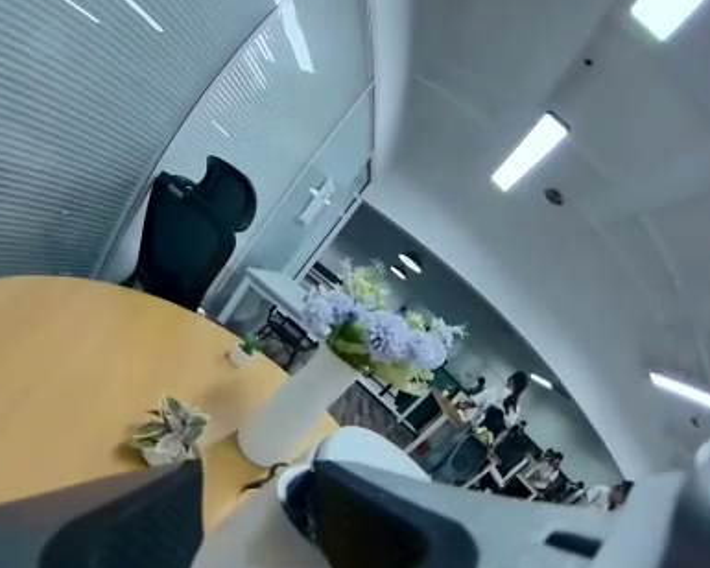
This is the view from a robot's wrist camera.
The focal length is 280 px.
Q1. Camera-wise, the point at (146, 220) or the point at (299, 196), which is closer? Tell me briefly.
A1. the point at (146, 220)

Q2. Say whether the point at (272, 131) sits closer to the lens than the point at (107, 111) does. Reply YES or NO.
A2. NO

Q3. Checking: how far is the point at (244, 91) from my camera right now? Tell me briefly.
A3. Roughly 3.2 ft from the viewpoint.

Q4. What's the as-the-crow-flies distance from the point at (272, 131) to the point at (146, 220)? Tell me briefly.
A4. Around 2.7 ft.

Q5. Camera distance of the point at (371, 251)? Answer in a sentence.
A5. Its depth is about 15.7 ft.

Q6. Guess how far the point at (307, 216) is from the lens. Tell me briefly.
A6. About 8.4 ft.

Q7. dist the point at (307, 216) to the point at (244, 91)? Tell me briefly.
A7. About 5.2 ft.

